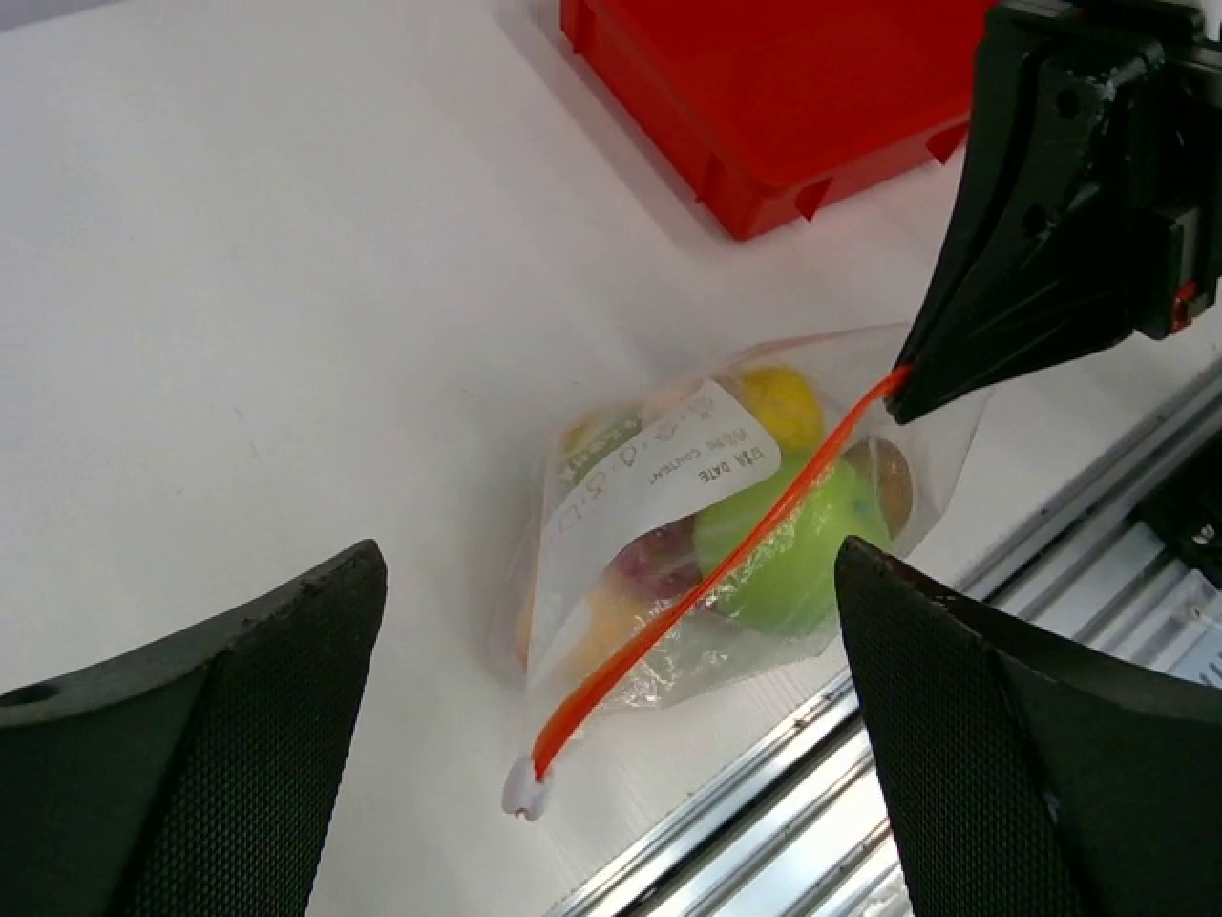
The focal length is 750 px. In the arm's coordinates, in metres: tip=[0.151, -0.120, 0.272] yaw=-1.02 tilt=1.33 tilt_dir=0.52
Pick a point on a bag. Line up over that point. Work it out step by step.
Bag: pixel (650, 478)
Where the gripper would land: (552, 716)
Offset right in the picture ≈ 0.031 m
Offset up in the picture ≈ 0.075 m
Picture right, in the arm's axes = (cos(yaw), sin(yaw)) = (cos(-1.02), sin(-1.02)) = (0.523, -0.852)
Picture up, in the arm's axes = (-sin(yaw), cos(yaw)) = (0.852, 0.523)
Move = offset right × picture right + offset up × picture up = 0.031 × (0.523, -0.852) + 0.075 × (0.852, 0.523) = (0.080, 0.013) m
Goal = tip + move = (0.151, -0.120) + (0.080, 0.013) = (0.231, -0.107) m
Distance to move = √(0.080² + 0.013²) = 0.081 m
Already lined up (within 0.02 m)? 0.081 ≥ 0.02, so no
